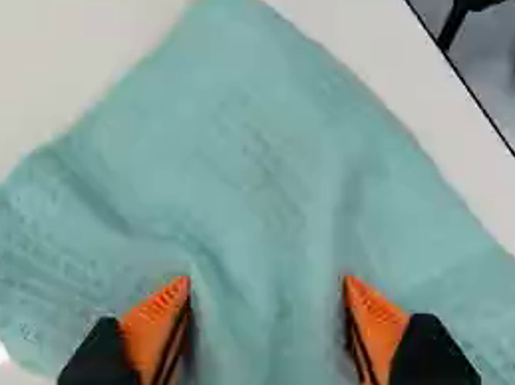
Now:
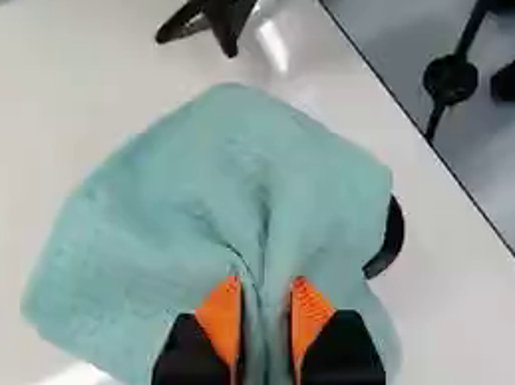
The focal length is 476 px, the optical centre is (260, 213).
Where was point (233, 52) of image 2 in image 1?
out of view
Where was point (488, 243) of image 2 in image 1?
out of view
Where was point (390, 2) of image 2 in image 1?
out of view
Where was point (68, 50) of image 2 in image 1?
out of view
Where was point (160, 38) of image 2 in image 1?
out of view
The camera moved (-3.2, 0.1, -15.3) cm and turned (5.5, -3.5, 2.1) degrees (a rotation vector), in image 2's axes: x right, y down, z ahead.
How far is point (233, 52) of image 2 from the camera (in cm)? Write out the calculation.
Match in image 1: out of view, so can't triangulate
Depth ≈ 38.0 cm
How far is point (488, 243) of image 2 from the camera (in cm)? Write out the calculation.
Match in image 1: out of view, so can't triangulate
Depth ≈ 35.3 cm
